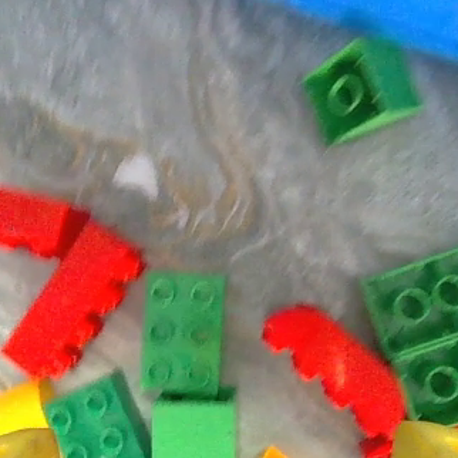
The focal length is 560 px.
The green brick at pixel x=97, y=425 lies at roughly 9 in from the camera.
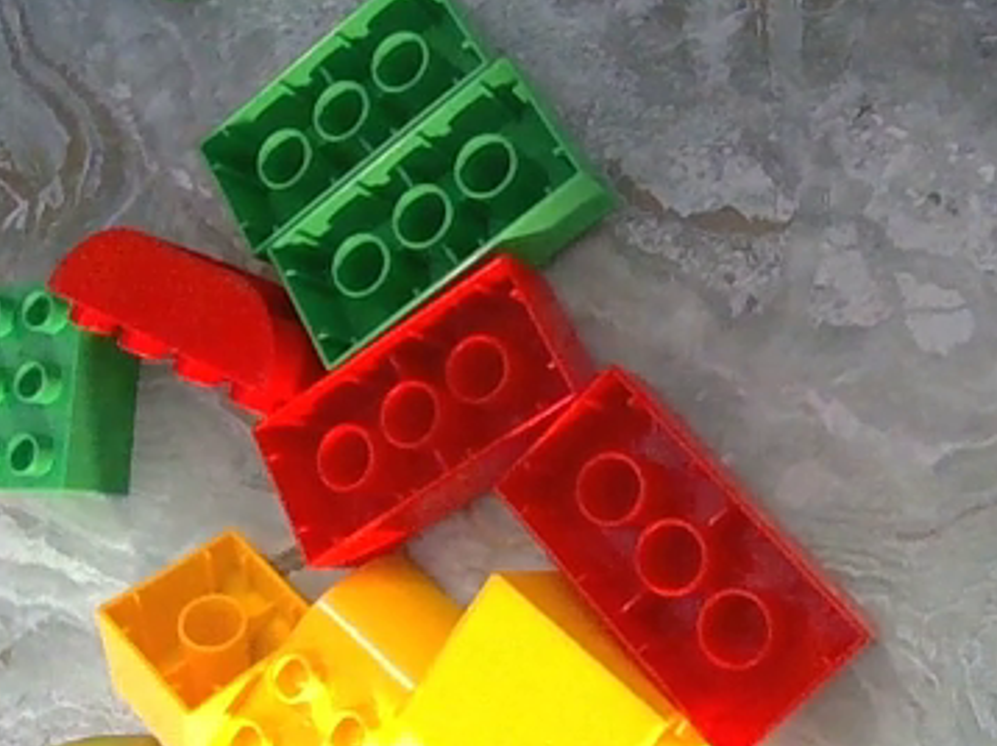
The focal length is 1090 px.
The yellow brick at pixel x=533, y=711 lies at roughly 7 in from the camera.
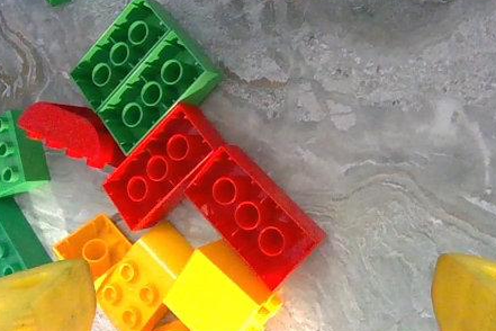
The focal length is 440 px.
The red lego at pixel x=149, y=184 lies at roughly 9 in from the camera.
